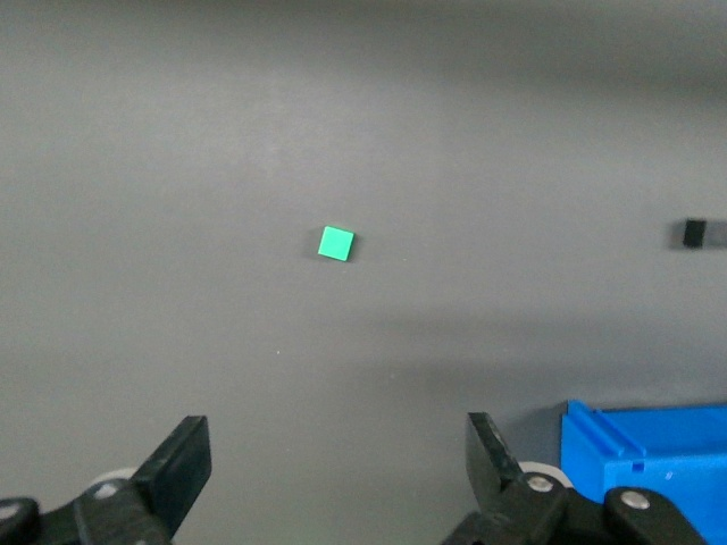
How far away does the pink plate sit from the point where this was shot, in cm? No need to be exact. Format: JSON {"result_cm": null}
At which pixel can you see a green cube, and how far away, in cm? Format: JSON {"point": [336, 243], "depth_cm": 56}
Along the viewing direction, how far away is pixel column 142, row 315, in cm? No need to be exact. Format: JSON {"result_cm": 59}
Is the camera more than 30 cm away from pixel column 177, row 254? Format: JSON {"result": true}
